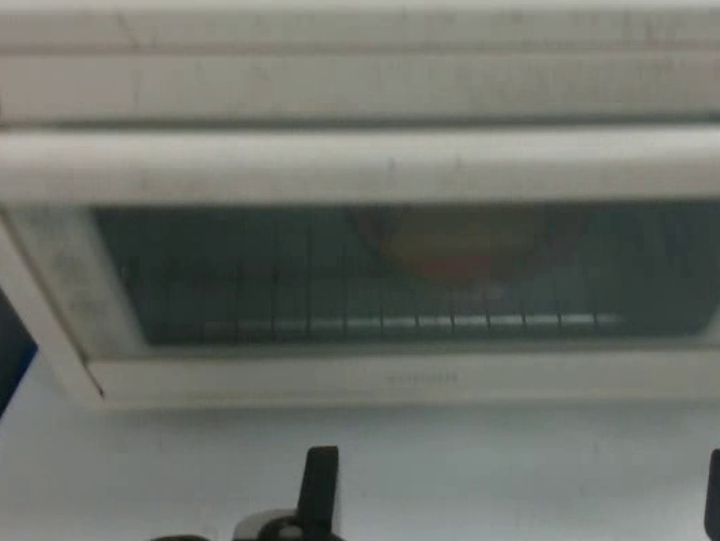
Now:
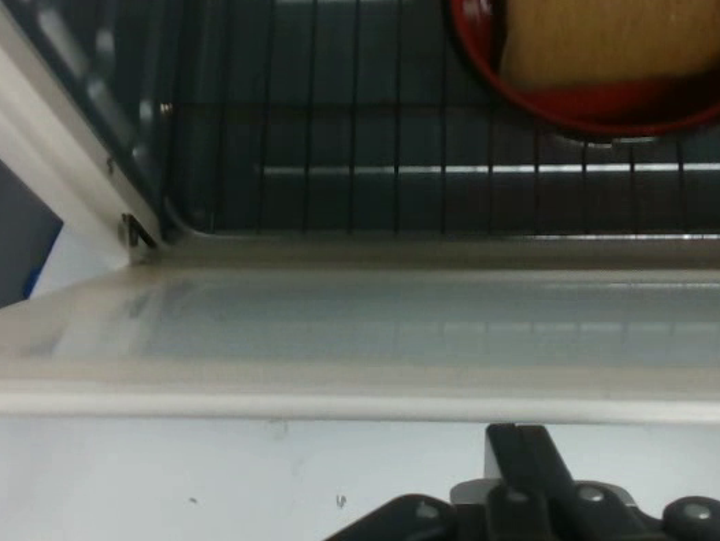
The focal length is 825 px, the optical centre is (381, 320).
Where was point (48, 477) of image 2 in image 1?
out of view
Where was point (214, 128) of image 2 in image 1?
[166, 287]
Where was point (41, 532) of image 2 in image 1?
out of view
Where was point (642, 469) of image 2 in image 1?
out of view
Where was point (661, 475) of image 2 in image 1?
out of view
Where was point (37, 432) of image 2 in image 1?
out of view
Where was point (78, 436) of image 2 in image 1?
out of view
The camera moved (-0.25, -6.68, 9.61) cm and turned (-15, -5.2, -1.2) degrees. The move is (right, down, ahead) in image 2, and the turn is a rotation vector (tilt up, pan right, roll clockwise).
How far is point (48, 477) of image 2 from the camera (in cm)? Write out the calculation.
In image 1: out of view, so can't triangulate
Depth by eye ≈ 43.4 cm
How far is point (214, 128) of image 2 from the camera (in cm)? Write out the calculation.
In image 1: (166, 287)
Lens distortion: small
Without the rotation = (166, 287) rotated by (15, 5.2, 1.2) degrees = (240, 62)
Disparity in y = 62 − 128 = -66 px
Pixels from centre = 62 − 320 = -258 px
Depth = (focal length × move down − pixels from centre × move ahead) ÷ disparity = (825 × (-6.68) − (-258) × 9.61) ÷ (-66) = (-5511 − (-2479.38)) ÷ (-66) = -3031.62 ÷ (-66) = 45.9 cm
